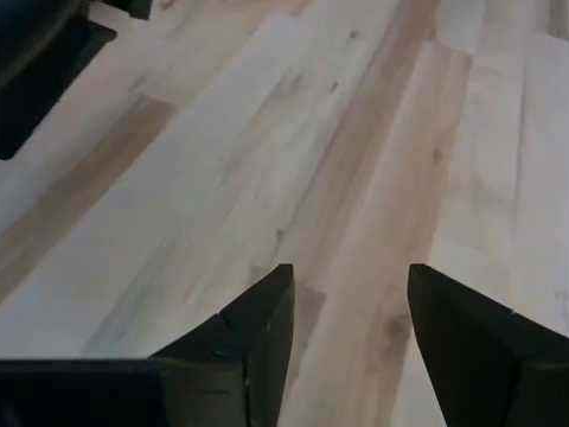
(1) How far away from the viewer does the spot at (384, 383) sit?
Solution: I'd estimate 16.3 cm.
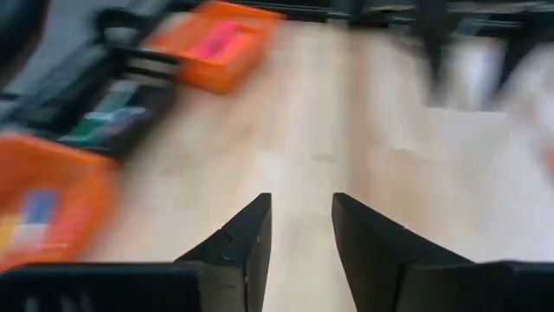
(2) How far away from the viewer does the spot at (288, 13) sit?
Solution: I'd estimate 52.0 cm.
